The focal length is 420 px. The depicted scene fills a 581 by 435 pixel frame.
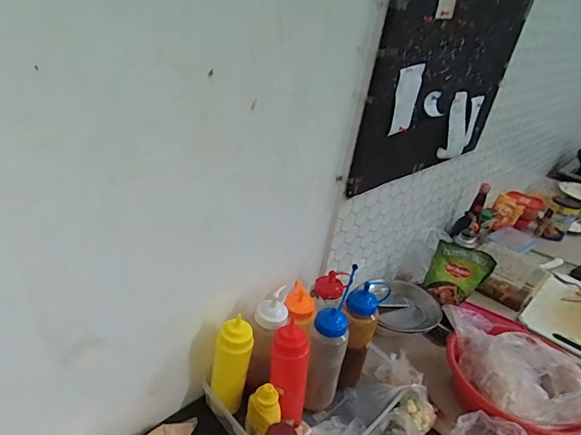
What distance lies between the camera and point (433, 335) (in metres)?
1.11

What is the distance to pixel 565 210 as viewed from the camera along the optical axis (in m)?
1.62

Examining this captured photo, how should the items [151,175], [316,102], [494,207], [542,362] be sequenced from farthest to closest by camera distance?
[494,207], [542,362], [316,102], [151,175]

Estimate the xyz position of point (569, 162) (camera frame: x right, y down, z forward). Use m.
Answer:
(1.260, -0.241, 2.026)

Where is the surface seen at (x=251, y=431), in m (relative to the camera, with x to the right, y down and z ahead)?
(-0.072, 0.395, 0.727)

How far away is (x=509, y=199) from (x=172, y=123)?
1495 millimetres

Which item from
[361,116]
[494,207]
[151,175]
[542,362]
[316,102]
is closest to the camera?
[151,175]

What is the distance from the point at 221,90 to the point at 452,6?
1.630ft

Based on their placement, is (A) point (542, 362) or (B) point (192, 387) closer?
(B) point (192, 387)

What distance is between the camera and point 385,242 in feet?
3.69

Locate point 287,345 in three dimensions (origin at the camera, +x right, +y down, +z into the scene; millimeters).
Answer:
(-6, 216, 682)

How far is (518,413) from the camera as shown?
31.56 inches

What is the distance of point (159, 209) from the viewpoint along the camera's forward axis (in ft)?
1.94

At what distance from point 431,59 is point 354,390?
0.68 meters

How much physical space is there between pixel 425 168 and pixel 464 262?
0.26m

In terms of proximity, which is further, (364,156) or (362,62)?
(364,156)

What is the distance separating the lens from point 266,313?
0.74m

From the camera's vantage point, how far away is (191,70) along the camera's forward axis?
0.52 metres

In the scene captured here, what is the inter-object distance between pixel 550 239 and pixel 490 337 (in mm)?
958

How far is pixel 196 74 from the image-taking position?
1.727 feet

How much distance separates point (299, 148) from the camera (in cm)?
71.9

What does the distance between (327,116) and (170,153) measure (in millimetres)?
303

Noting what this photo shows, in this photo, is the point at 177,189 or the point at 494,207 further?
the point at 494,207
